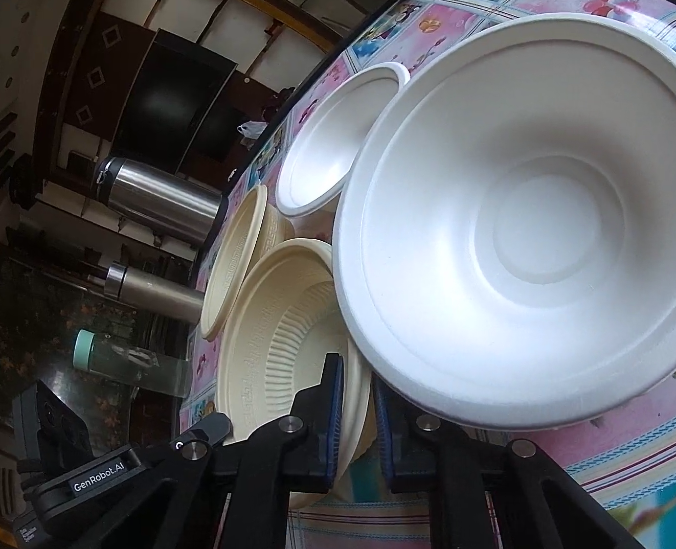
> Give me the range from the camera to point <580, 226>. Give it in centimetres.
9.5 centimetres
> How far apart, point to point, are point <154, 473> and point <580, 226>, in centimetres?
16.1 centimetres
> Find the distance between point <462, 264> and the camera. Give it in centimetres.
13.0 centimetres
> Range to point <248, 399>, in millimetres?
199 millimetres
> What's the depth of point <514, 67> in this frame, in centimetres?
9.5 centimetres
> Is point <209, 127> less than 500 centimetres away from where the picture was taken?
yes
